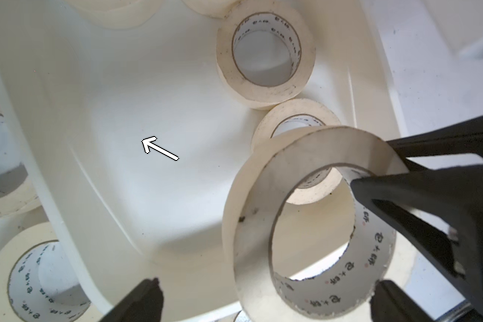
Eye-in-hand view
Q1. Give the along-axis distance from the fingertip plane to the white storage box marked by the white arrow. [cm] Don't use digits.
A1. Twenty centimetres

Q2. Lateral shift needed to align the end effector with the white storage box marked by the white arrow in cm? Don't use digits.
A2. Left by fourteen centimetres

